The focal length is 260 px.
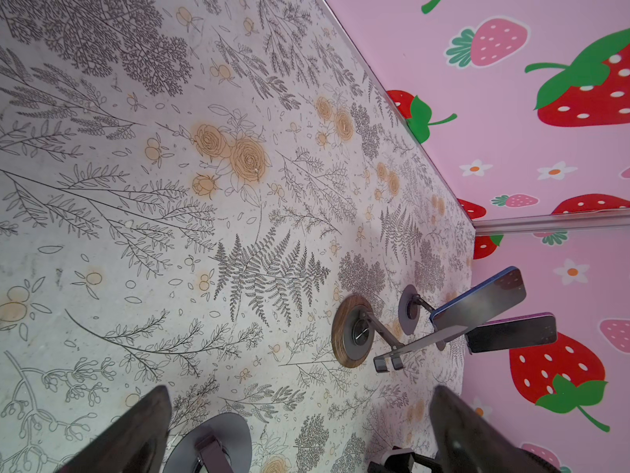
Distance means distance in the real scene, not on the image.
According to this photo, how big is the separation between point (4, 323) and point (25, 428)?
6.3cm

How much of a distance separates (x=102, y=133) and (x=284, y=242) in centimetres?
18.0

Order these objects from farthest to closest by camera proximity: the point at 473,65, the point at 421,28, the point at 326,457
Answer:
the point at 473,65 > the point at 421,28 > the point at 326,457

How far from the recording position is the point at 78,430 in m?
0.17

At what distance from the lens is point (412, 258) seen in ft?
1.70

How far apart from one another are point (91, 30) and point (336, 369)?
0.39 meters

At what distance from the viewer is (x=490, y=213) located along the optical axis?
31.40 inches

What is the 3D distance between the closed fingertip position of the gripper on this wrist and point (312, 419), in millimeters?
274

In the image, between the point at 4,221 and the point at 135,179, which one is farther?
the point at 135,179

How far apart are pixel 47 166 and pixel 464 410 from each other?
0.25 m

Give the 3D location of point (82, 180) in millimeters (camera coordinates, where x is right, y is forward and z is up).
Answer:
(-161, 176, 36)

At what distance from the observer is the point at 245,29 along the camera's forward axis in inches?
10.87

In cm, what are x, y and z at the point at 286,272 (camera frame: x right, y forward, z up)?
(-3.3, 29.9, -4.0)

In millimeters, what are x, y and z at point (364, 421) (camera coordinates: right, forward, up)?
(73, 389, -261)

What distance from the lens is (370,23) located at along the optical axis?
0.41 m

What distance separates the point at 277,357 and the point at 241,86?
0.876 feet

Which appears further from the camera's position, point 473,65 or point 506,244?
point 506,244

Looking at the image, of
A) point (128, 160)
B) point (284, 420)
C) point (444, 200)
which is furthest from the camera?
point (444, 200)

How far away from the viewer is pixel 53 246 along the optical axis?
16.3cm

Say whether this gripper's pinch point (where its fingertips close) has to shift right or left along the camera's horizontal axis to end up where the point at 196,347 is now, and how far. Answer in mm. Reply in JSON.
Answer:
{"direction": "left", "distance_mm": 99}

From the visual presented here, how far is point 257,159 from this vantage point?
0.912 feet

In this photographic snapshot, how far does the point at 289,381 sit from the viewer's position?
0.29m

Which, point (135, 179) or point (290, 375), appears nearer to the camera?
point (135, 179)

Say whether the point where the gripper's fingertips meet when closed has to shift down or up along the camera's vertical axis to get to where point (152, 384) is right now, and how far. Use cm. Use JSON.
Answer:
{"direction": "down", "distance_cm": 5.5}

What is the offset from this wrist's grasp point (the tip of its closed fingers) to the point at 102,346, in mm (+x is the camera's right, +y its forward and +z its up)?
(-146, 86, -18)

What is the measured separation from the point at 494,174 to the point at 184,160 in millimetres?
678

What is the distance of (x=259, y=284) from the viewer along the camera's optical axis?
0.893 feet
